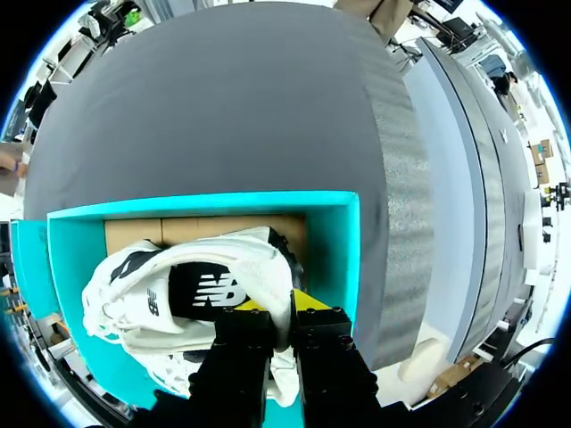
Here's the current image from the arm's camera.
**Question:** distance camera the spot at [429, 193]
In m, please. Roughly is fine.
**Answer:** 0.27 m

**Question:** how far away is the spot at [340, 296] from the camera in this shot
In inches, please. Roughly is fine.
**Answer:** 5 in

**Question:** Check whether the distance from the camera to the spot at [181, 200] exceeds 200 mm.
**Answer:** No

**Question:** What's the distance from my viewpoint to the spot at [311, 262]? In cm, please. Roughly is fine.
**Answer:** 22 cm

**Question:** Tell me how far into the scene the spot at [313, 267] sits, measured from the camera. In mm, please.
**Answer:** 212 mm

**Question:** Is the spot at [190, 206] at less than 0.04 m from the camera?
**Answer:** No

